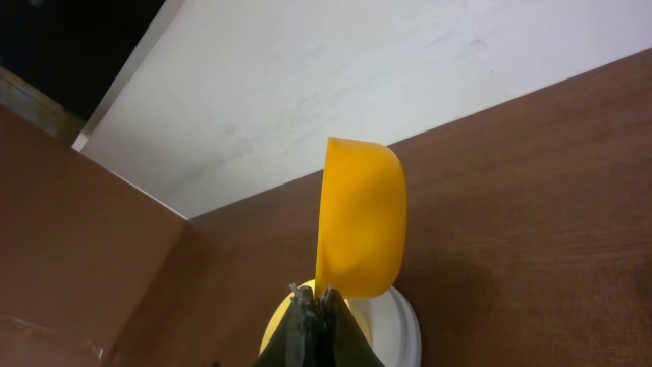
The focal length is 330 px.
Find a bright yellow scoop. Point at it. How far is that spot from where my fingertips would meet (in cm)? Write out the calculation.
Where the fingertips would meet: at (322, 304), depth ≈ 9.5 cm
Bright yellow scoop: at (363, 210), depth ≈ 10.6 cm
Ahead = object depth − fingertip depth = 10.6 − 9.5 = 1.1 cm
Right of the fingertips ≈ 1.3 cm
Down from the fingertips ≈ -2.6 cm
Total distance = √(ahead² + right² + down²) = √(1.1² + 1.3² + (-2.6)²) = 3.1 cm
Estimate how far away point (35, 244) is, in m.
0.80
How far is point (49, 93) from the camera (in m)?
0.89
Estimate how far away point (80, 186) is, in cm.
90.8
